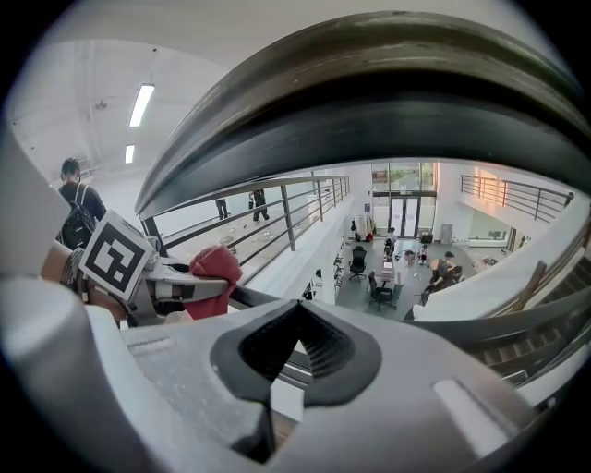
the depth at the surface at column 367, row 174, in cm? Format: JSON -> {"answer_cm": 628.7}
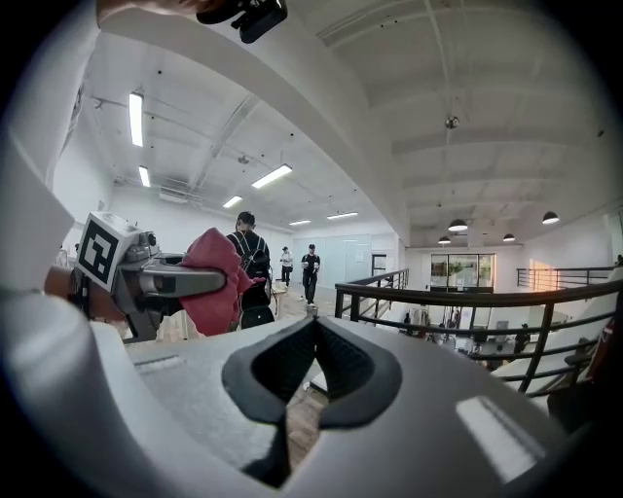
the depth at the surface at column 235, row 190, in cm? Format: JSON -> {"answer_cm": 482.1}
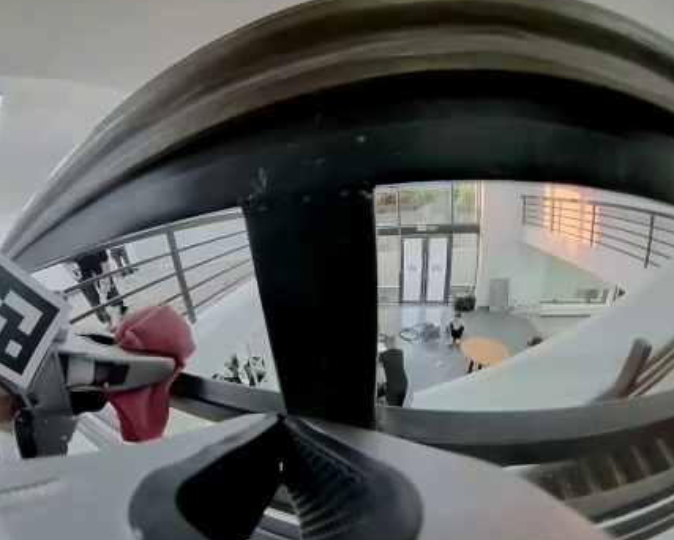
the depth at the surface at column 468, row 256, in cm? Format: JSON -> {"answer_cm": 767.6}
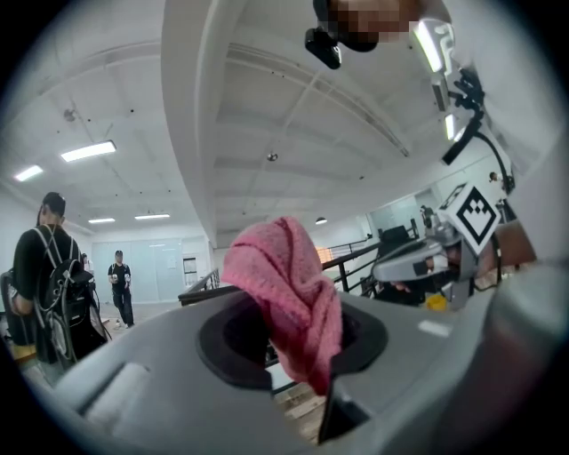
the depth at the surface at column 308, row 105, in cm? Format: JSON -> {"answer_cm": 203.5}
